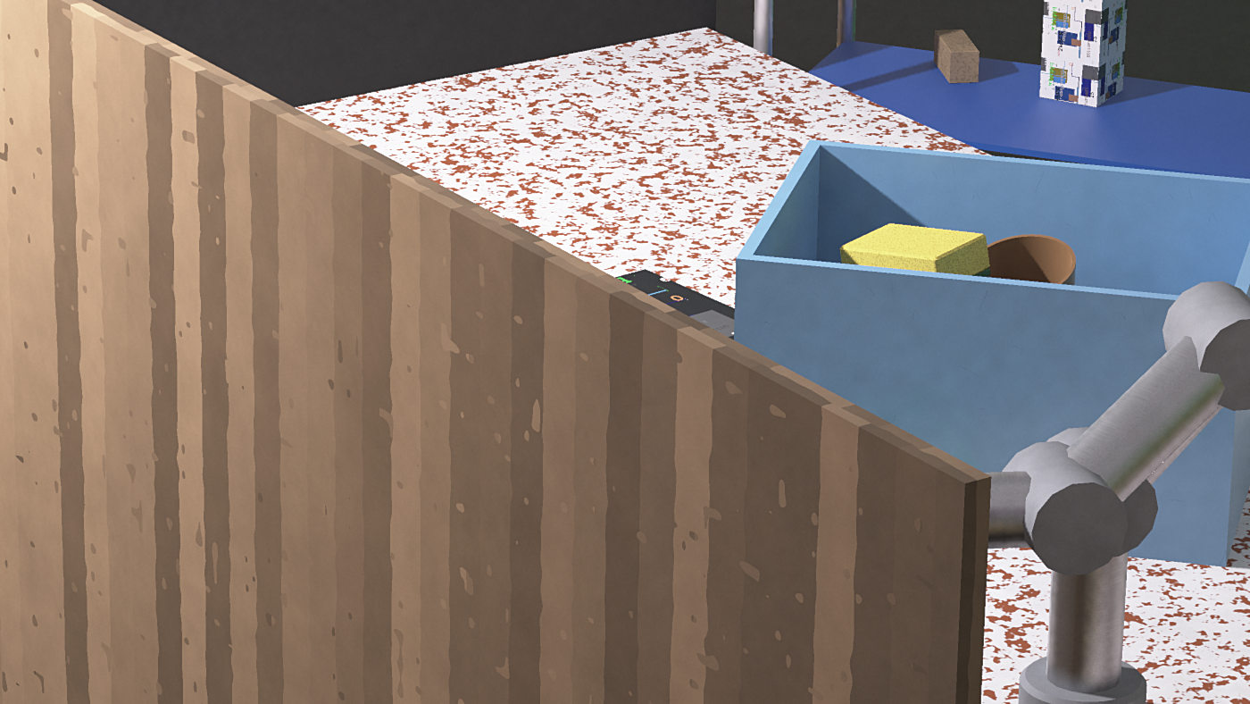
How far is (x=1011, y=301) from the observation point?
3.862 m

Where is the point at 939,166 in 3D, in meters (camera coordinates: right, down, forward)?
(0.264, -0.155, 4.144)

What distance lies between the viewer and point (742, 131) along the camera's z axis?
15.988 feet

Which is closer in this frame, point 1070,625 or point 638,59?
point 1070,625

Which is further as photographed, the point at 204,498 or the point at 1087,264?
the point at 1087,264

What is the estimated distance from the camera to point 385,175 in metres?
3.463

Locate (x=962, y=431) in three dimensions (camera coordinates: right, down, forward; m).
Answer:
(0.267, 0.063, 3.910)

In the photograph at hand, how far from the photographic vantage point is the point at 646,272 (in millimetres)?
4442

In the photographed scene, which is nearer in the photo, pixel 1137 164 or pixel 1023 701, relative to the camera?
pixel 1023 701

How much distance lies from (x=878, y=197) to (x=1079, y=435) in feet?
2.067

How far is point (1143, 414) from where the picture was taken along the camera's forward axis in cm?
349.3

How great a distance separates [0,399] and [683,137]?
1.009 m

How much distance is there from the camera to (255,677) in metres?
3.778

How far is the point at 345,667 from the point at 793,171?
68.1 cm

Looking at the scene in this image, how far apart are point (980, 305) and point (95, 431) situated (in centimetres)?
70.8

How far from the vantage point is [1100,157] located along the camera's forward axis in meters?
5.068

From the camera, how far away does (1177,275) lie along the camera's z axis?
4.130 metres
